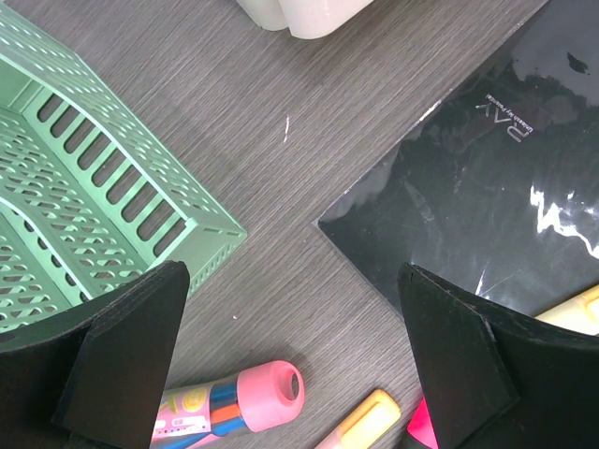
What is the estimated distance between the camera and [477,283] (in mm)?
258

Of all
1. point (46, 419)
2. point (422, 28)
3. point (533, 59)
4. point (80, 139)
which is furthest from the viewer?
point (80, 139)

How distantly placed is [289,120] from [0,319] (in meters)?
0.27

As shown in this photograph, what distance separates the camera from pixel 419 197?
0.27m

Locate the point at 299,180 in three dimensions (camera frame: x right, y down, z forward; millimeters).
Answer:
(0, -37, 296)

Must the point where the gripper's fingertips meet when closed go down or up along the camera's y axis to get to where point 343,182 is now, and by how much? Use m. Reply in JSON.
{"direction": "up", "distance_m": 0.052}

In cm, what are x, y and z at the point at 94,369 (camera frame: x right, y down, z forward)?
(-4.6, 3.2, 8.1)

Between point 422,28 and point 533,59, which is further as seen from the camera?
point 422,28

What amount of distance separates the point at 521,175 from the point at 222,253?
8.92 inches

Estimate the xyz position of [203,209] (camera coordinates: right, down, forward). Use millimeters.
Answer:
(-70, -13, 267)

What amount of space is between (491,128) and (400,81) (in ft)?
0.25

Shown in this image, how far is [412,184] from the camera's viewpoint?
0.902 feet

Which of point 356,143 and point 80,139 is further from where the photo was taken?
point 80,139

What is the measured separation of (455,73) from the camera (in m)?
0.28

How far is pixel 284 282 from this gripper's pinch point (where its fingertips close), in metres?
0.14

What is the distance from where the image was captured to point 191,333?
0.995ft

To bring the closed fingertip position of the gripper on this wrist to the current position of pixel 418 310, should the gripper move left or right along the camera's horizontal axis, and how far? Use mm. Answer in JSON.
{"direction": "right", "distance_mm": 44}

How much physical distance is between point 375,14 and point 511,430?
0.31m

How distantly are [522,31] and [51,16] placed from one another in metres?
0.43

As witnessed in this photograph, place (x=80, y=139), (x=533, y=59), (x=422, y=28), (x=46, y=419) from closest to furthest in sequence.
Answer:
(x=46, y=419) < (x=533, y=59) < (x=422, y=28) < (x=80, y=139)

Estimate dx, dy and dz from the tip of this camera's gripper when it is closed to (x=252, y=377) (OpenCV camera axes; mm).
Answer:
(-30, 87, 106)

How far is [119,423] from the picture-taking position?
0.304 ft

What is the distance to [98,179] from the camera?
1.100 feet

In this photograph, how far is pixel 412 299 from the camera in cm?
13.3

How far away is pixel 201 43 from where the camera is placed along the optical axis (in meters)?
0.33

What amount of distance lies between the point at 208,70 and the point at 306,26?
0.14 metres
